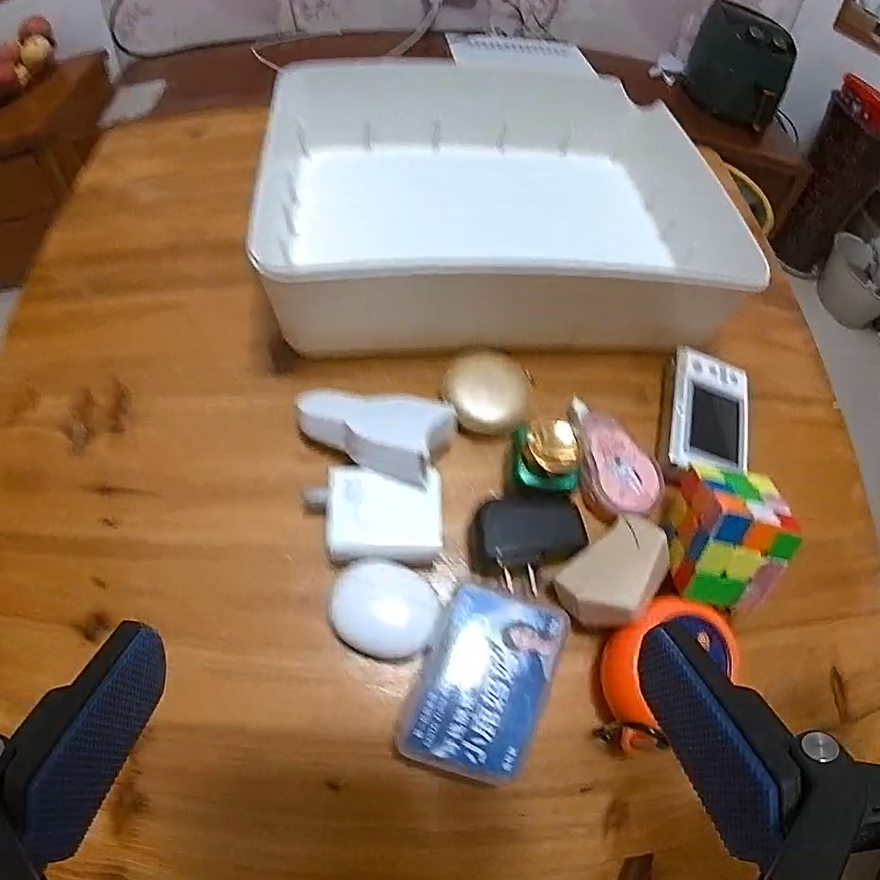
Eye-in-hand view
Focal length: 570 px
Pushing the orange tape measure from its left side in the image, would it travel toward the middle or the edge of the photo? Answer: The edge.
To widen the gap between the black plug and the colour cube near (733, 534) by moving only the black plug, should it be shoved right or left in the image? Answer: Left.
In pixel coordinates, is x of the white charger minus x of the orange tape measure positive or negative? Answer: Negative.
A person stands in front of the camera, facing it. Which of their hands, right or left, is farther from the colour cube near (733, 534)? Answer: Right.
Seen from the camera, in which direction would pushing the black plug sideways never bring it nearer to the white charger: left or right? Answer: Right.
